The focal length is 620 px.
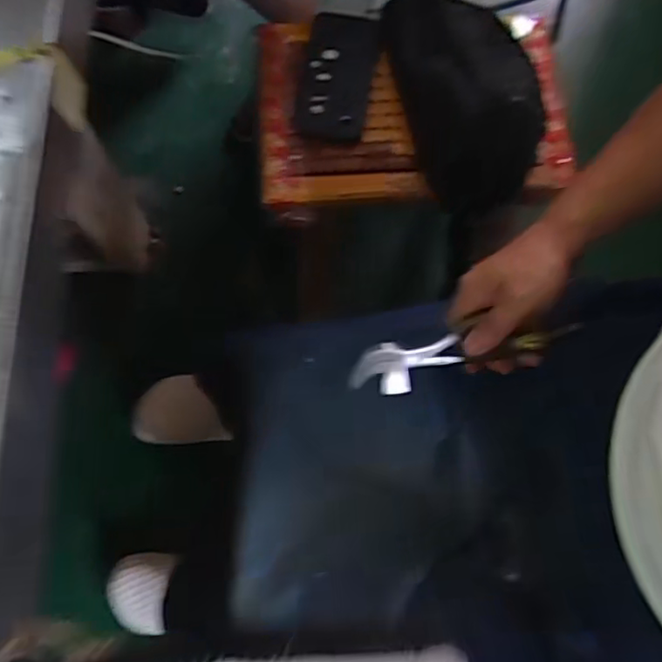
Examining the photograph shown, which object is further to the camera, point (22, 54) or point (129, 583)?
point (129, 583)

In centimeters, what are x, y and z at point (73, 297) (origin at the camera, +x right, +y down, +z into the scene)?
(-45.2, -5.8, 109.0)

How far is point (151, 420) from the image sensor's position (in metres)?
1.04

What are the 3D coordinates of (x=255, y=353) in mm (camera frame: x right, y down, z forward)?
(-73, 22, 606)

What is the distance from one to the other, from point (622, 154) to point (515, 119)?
23.2cm

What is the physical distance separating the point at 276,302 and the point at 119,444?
15.61 inches

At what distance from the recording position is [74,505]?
110.3 cm

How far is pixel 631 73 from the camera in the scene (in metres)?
1.50

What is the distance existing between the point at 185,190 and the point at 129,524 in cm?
63.8

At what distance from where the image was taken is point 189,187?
47.82 inches

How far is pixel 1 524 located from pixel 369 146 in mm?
870

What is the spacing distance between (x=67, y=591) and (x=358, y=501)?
0.78 m

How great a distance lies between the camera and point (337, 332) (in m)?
0.59

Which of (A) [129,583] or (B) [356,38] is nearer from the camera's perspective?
(B) [356,38]

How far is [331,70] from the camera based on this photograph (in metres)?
0.71

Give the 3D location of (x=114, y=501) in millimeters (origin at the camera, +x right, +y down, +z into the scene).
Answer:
(-393, 310, 1132)

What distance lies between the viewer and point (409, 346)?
0.51m

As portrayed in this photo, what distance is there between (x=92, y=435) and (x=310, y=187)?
679 mm

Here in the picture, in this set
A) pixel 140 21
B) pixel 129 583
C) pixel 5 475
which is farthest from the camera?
pixel 140 21

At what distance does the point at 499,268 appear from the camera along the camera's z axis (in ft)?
1.57

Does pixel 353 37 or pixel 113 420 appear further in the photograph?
pixel 113 420

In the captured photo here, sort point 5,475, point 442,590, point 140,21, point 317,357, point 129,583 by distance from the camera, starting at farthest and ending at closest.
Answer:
1. point 140,21
2. point 5,475
3. point 129,583
4. point 317,357
5. point 442,590

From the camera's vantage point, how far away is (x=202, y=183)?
122.4cm
